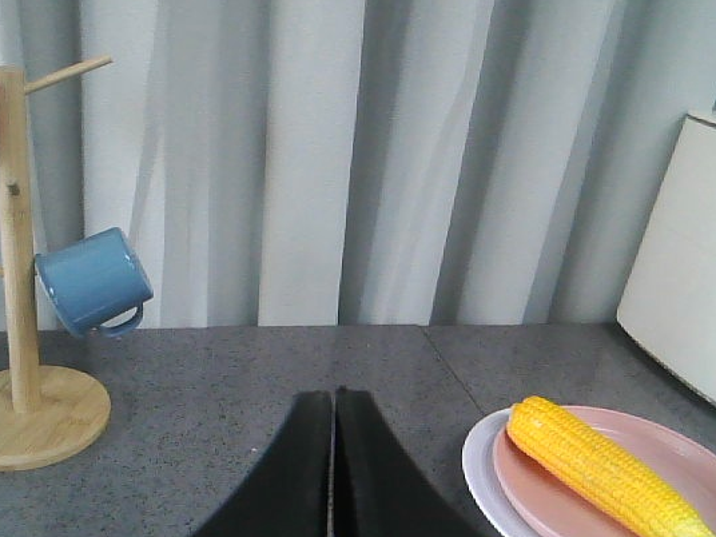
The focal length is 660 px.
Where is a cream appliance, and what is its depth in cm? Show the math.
Location: (689, 307)
Edges: (689, 114), (689, 386)
Span in the image = 386 - 114 = 272 px
True span ≈ 31.0 cm
Depth = focal length · true span / span in the image = 660 · 31.0 / 272 = 75.2 cm
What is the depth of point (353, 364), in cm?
70.9
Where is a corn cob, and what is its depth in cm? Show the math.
Location: (573, 452)
Edges: (605, 512), (641, 461)
Span in the image = √((641 - 605)² + (512 - 461)²) = 62 px
True span ≈ 4.9 cm
Depth = focal length · true span / span in the image = 660 · 4.9 / 62 = 52.2 cm
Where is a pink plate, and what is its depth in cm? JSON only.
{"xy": [553, 509], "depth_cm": 51.2}
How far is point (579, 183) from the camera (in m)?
0.815
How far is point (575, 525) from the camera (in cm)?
50.3
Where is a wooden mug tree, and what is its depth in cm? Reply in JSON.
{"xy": [28, 416], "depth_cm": 54.8}
